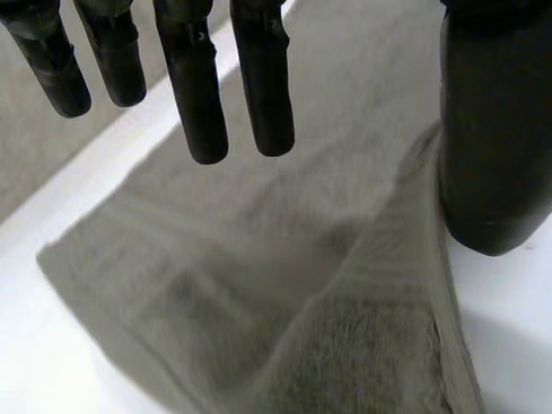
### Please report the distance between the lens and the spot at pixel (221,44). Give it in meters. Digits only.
0.643

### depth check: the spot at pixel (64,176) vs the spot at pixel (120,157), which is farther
spot at pixel (64,176)

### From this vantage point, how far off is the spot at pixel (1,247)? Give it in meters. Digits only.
0.515

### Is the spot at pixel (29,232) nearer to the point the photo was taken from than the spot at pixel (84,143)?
yep

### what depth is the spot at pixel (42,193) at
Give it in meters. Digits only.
0.604

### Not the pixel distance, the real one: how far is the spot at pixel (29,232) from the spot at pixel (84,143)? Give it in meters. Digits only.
0.203

